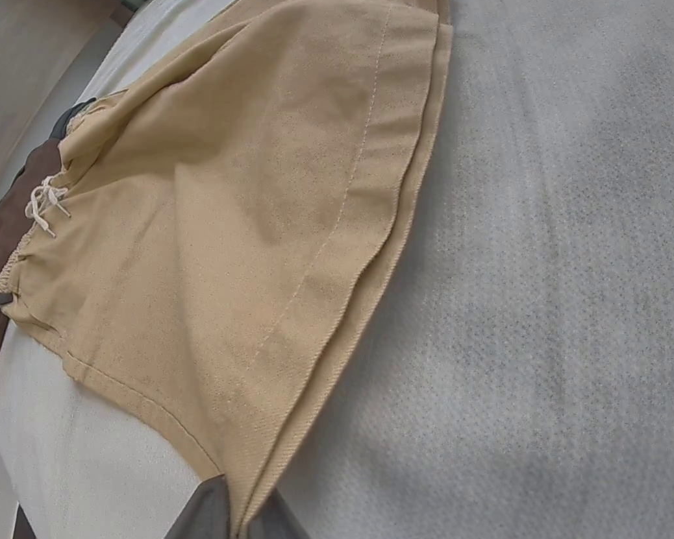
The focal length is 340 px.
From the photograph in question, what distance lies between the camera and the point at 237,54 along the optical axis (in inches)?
5.79

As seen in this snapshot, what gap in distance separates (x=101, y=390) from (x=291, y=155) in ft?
0.510

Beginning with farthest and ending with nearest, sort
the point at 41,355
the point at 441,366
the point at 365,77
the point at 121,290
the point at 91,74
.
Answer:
the point at 91,74 → the point at 41,355 → the point at 121,290 → the point at 365,77 → the point at 441,366

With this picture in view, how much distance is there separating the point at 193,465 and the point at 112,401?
0.068m

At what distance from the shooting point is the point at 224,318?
0.112 metres

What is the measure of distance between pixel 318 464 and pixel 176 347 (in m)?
0.080

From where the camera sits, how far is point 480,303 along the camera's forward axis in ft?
0.318

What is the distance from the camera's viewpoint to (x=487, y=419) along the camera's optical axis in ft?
0.273

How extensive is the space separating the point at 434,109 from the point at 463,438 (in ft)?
0.327

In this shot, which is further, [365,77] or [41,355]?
[41,355]

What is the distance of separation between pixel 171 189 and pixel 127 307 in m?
0.074

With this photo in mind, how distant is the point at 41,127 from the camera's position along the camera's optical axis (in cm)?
74.4

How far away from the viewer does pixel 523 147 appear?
0.360ft

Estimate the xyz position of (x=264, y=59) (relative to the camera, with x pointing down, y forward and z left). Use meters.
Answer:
(-0.099, 0.143, 0.028)

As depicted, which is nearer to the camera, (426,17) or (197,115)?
(426,17)

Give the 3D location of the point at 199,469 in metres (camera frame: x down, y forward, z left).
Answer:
(0.079, 0.111, 0.051)

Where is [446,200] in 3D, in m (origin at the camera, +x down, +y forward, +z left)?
(-0.023, 0.116, -0.037)

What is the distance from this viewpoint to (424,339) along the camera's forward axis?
0.100 meters

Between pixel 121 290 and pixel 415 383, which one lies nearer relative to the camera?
pixel 415 383

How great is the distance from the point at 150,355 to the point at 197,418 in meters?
0.046

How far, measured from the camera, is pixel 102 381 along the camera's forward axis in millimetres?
145

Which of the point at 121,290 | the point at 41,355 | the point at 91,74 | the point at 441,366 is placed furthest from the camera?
the point at 91,74

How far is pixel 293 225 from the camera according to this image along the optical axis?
120mm
